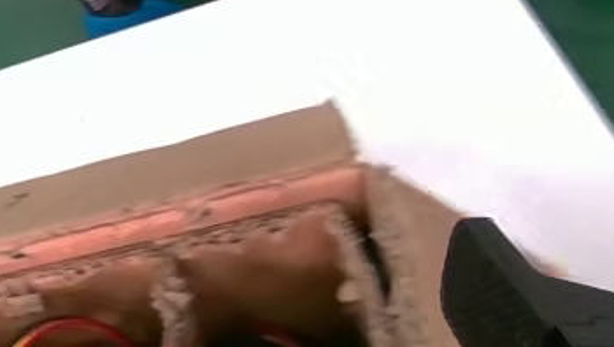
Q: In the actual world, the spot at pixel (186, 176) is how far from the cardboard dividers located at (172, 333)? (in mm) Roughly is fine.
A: The cardboard dividers located at (172, 333) lie at a distance from the spot at pixel (186, 176) of about 69 millimeters.
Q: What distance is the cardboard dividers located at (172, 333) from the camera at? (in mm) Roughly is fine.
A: As far as I can tell, the cardboard dividers located at (172, 333) are 254 millimeters from the camera.
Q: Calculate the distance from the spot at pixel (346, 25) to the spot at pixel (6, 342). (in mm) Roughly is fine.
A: The vector from the spot at pixel (346, 25) to the spot at pixel (6, 342) has a length of 563 millimeters.
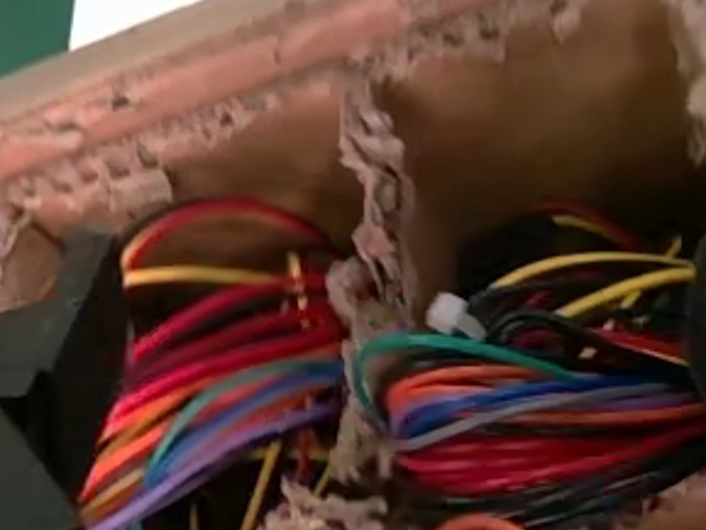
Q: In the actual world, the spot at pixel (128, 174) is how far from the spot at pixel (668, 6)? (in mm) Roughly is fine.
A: The spot at pixel (668, 6) lies at a distance from the spot at pixel (128, 174) of about 122 millimeters.
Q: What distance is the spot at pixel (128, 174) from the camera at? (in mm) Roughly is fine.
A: As far as I can tell, the spot at pixel (128, 174) is 243 millimeters from the camera.
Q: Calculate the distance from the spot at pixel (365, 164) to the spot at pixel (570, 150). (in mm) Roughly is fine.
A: The vector from the spot at pixel (365, 164) to the spot at pixel (570, 150) has a length of 53 millimeters.
